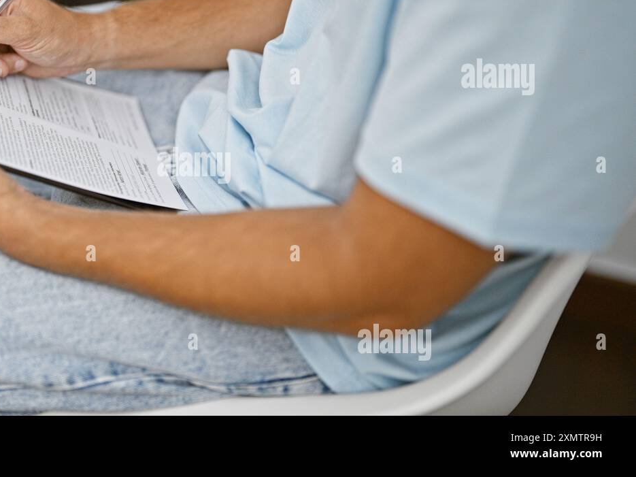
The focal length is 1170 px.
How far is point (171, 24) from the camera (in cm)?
101.8
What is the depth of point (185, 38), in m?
1.015
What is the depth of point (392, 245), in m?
0.694
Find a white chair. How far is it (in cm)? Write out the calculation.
Position in the image: (449, 385)
Endpoints: (138, 414), (556, 325)
Size in the image = √((556 - 138)² + (414 - 325)²) = 427 px
Physical size ≈ 27.8 cm
Distance from the camera = focal length · physical size / size in the image = 1170 · 27.8 / 427 = 76.2 cm
